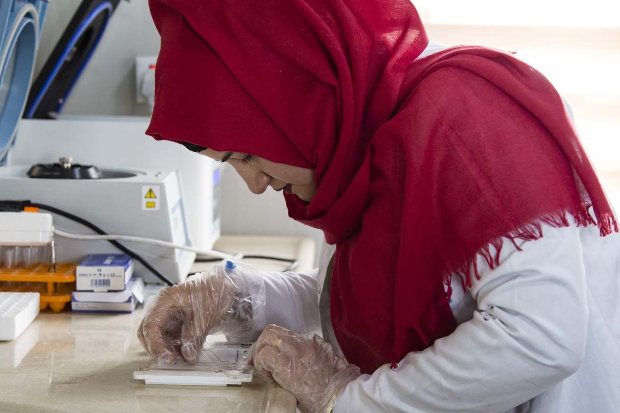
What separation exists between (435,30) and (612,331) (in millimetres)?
1227

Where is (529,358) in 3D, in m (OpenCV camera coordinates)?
(0.21, 0.14, 0.63)

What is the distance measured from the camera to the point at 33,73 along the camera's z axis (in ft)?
4.81

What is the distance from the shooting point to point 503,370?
0.64m

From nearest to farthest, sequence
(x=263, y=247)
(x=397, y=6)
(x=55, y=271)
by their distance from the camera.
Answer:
(x=397, y=6) < (x=55, y=271) < (x=263, y=247)

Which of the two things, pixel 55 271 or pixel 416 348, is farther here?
pixel 55 271

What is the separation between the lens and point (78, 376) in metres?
0.79

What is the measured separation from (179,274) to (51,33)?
33.3 inches

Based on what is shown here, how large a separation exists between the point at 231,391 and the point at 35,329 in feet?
1.23

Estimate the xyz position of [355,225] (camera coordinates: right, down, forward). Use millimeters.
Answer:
(56, 23, 821)

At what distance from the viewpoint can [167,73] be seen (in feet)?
2.52

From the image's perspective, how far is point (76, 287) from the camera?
1065 mm

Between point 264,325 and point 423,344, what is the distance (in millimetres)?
302

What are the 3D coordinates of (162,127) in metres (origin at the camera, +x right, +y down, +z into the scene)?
(-0.17, -0.09, 0.78)

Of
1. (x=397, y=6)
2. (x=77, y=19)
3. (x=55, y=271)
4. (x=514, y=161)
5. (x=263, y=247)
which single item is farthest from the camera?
(x=263, y=247)

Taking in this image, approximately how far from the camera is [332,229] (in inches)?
32.1

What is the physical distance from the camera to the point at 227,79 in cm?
72

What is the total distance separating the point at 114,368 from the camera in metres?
0.83

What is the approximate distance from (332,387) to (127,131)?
80 centimetres

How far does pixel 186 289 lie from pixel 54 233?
0.29 meters

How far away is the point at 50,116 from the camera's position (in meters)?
1.47

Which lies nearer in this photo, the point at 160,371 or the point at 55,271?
the point at 160,371

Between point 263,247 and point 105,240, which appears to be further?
point 263,247
